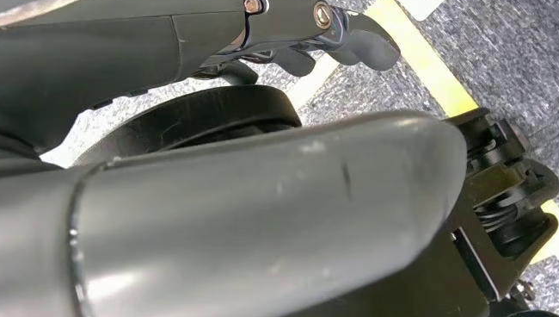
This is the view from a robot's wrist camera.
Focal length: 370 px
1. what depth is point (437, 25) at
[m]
Roughly 0.567 metres.
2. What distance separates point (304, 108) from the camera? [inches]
Maybe 27.9 inches.
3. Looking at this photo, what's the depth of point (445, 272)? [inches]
About 6.0 inches from the camera.
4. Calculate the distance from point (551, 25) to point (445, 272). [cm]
Somewhere around 50.4 centimetres.
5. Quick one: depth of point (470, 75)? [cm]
The depth is 54.8 centimetres.
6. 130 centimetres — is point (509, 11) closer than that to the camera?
Yep
